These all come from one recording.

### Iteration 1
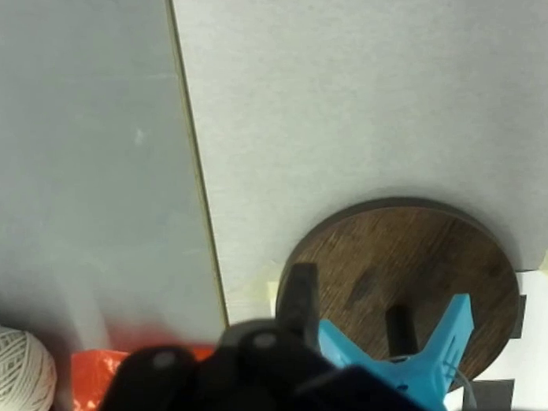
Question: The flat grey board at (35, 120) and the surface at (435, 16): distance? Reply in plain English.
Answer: Looks like 24.5 cm.

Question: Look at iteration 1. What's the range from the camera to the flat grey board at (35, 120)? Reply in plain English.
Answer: 37.3 cm from the camera.

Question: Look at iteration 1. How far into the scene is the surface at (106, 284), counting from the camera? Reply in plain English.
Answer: The surface at (106, 284) sits about 42.2 cm away.


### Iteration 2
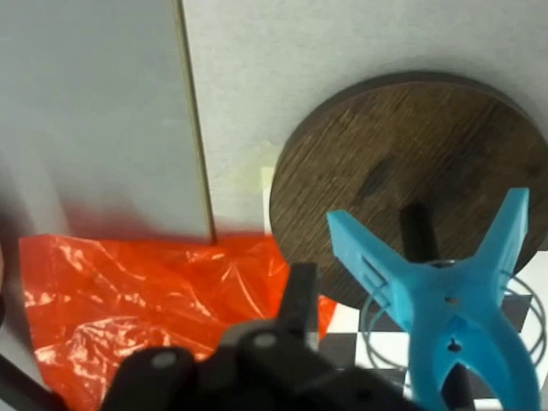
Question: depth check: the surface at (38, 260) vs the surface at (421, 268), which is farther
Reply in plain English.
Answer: That's the surface at (38, 260).

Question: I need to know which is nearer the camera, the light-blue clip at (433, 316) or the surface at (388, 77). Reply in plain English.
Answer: The light-blue clip at (433, 316) is nearer.

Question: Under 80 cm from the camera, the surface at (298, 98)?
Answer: yes

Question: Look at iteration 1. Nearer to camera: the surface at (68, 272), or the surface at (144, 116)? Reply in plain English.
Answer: Closer: the surface at (144, 116)

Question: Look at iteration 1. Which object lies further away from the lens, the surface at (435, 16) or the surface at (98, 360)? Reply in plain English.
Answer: the surface at (98, 360)

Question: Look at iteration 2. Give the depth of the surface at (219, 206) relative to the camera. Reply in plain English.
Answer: It's 36.2 cm away.

